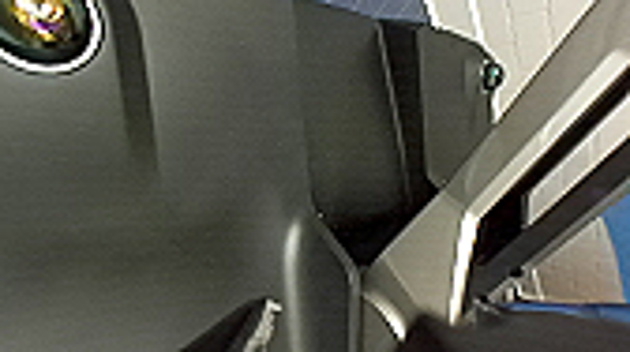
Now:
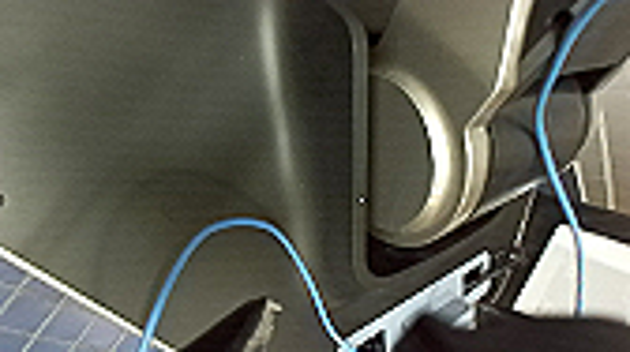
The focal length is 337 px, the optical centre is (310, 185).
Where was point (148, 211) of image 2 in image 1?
out of view
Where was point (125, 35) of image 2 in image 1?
[201, 291]
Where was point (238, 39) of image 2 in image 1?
[271, 271]
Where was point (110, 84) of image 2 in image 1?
[189, 328]
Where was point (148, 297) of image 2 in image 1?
out of view
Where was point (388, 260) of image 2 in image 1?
out of view
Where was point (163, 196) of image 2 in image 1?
out of view
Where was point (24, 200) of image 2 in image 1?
out of view
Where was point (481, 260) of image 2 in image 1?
out of view
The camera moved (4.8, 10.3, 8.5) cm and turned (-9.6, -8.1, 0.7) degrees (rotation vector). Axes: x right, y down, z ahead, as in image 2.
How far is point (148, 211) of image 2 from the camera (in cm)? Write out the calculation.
Same point in image 1: out of view, so can't triangulate
Estimated depth ≈ 17.3 cm
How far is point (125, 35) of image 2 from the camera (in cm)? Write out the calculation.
Same point in image 1: (201, 291)
Lens distortion: small
Corrected for the turn = (201, 291) rotated by (9.6, 8.1, -0.7) degrees = (256, 230)
Parallax in y = 230 − 35 = 195 px
Pixels from centre = 230 − 185 = 45 px
Depth = (focal length × move down − pixels from centre × move ahead) / parallax = (337 × 10.3 − 45 × 8.5) / 195 = (3471.1 − 382.5) / 195 = 3088.6 / 195 = 15.8 cm
